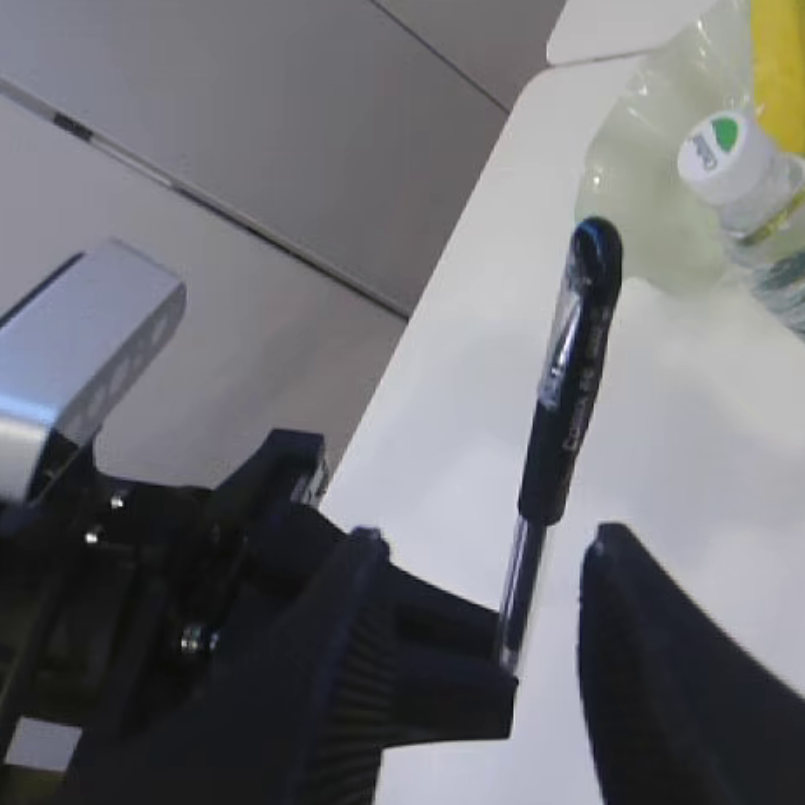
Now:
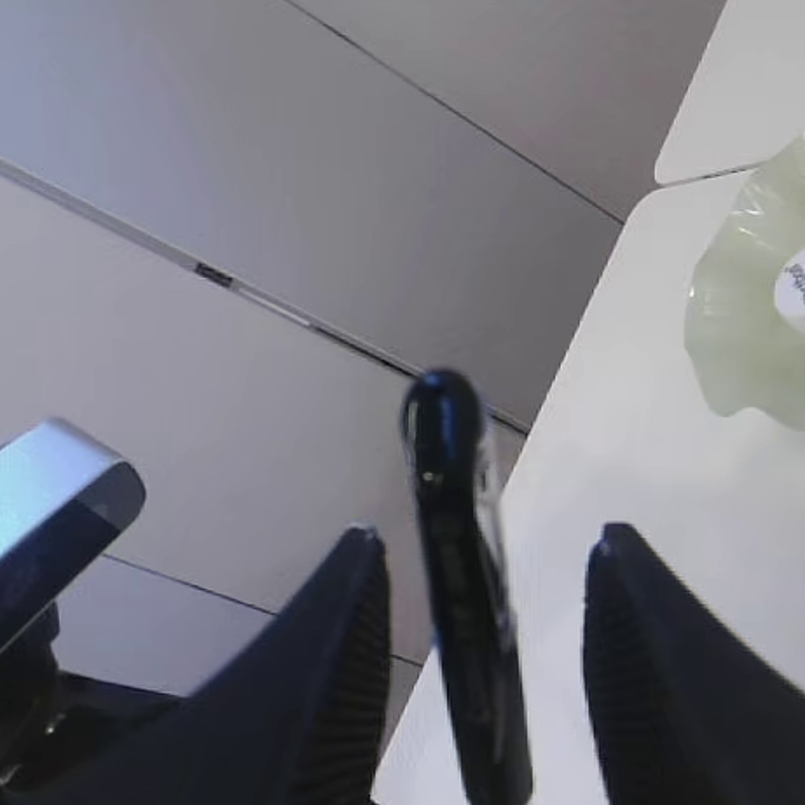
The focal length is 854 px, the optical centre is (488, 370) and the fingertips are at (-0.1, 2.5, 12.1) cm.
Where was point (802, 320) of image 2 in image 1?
[700, 184]
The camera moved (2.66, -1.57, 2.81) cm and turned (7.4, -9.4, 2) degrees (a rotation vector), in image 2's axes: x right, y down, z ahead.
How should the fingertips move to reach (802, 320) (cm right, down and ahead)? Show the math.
Match in image 1: (700, 184)
Lens distortion: small
With the camera's turn undone = (700, 184) rotated by (-7.4, 9.4, -2) degrees = (845, 280)
Shift in x = 845 − 802 = 43 px
Pixels from centre = 845 − 488 = 357 px
Depth = (focal length × move right − pixels from centre × move ahead) / shift = (854 × 2.66 − 357 × 2.81) / 43 = (2271.64 − 1003.17) / 43 = 1268.47 / 43 = 29.5 cm
Right of the camera = (x − centre x) × depth / focal length = (802 − 488) × 29.5 / 854 = 10.8 cm
Down from the camera = (y − centre y) × depth / focal length = (320 − 370) × 29.5 / 854 = -1.7 cm
Offset = (right, down, depth) − fingertips = (10.8, -1.7, 29.5) − (-0.1, 2.5, 12.1) = (10.9, -4.2, 17.4) cm
Between the fingers? no
